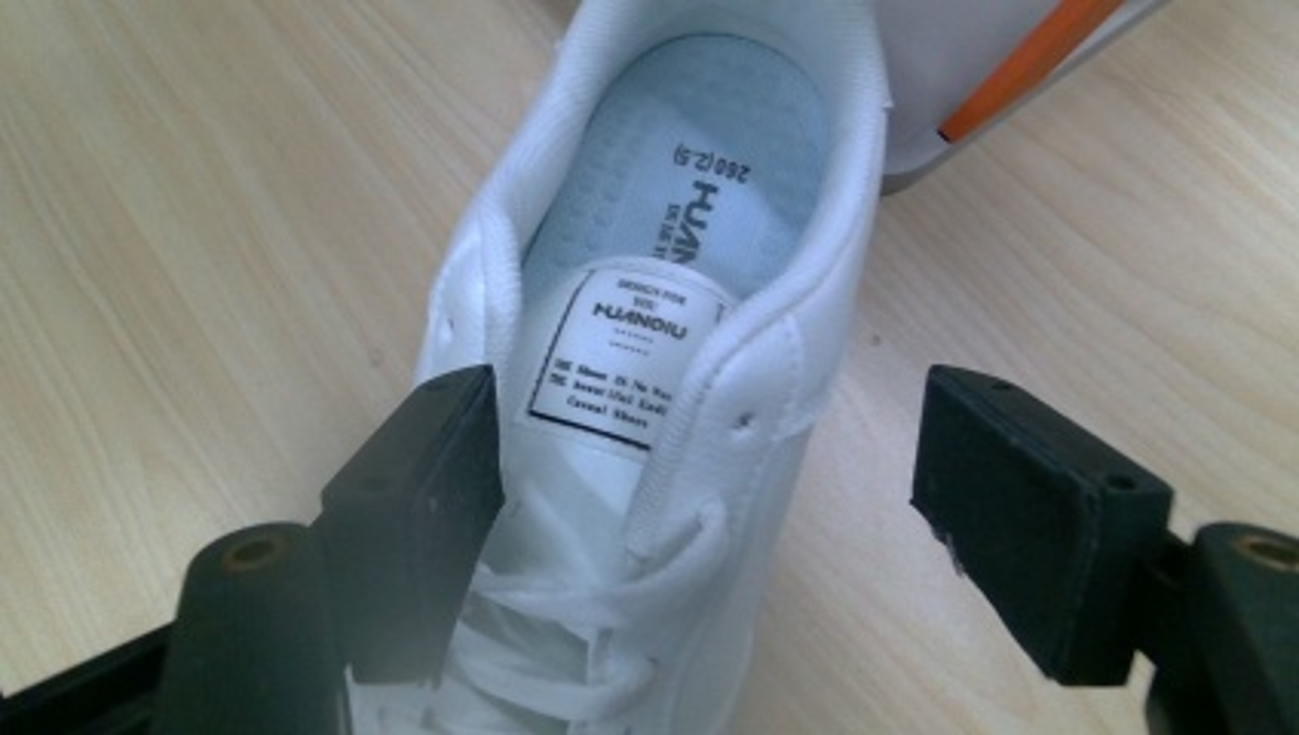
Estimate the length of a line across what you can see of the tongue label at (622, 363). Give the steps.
Actual size ≈ 3.9 cm
Opposite edges: (594, 429), (659, 277)
Size in the image = √((659 − 594)² + (429 − 277)²) = 165 px
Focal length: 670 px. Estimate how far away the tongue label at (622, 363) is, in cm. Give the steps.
Depth = focal length × actual size / size in the image = 670 × 3.9 / 165 = 15.8 cm
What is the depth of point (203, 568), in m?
0.062
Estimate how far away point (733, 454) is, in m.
0.112
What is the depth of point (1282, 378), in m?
0.201
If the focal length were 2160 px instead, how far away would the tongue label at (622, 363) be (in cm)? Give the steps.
Depth = focal length × actual size / size in the image = 2160 × 3.9 / 165 = 51.1 cm
